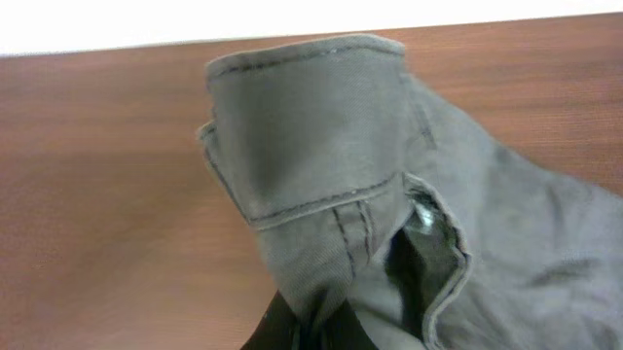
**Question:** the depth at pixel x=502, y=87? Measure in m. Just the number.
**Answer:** 0.316

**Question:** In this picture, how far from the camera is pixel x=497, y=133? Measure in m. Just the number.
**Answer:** 0.299

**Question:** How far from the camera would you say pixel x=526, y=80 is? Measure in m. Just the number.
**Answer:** 0.316

